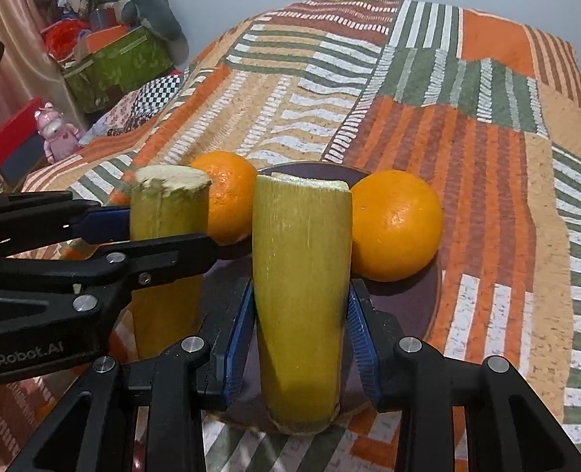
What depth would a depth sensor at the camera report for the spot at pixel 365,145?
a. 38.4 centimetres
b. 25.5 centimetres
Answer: b
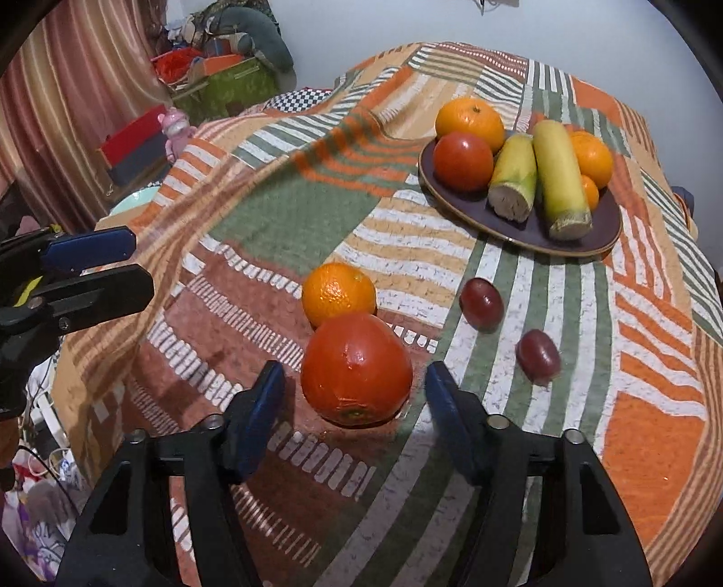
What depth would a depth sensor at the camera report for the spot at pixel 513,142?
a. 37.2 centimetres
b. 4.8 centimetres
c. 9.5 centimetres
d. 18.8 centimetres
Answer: d
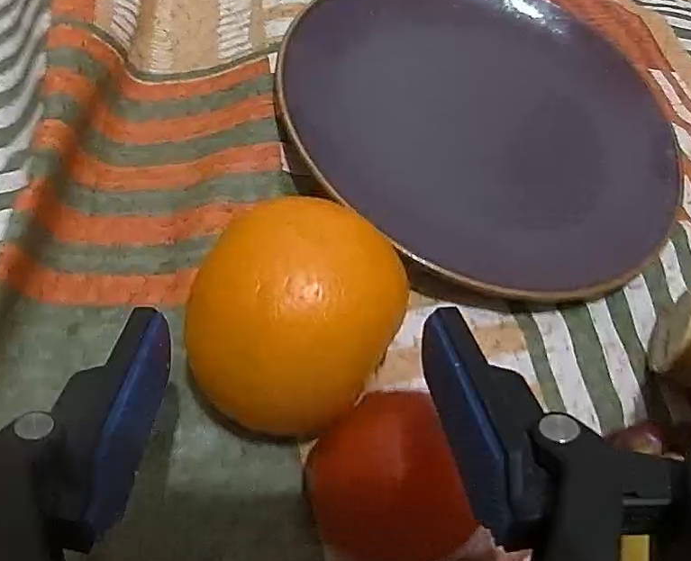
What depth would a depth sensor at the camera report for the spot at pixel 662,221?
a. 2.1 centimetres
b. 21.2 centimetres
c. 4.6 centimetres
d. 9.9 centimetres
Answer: b
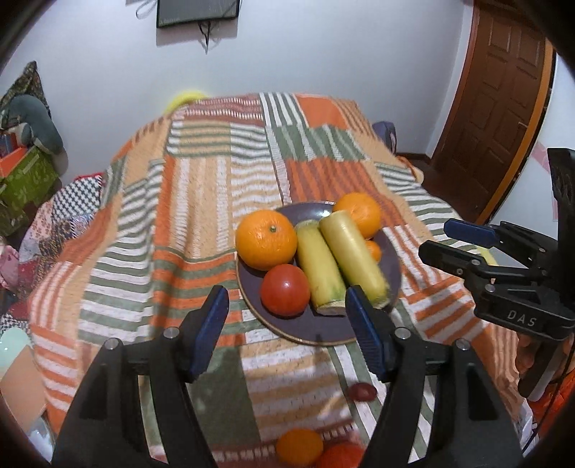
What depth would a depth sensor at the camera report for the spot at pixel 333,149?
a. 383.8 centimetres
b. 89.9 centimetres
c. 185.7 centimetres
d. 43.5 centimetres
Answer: d
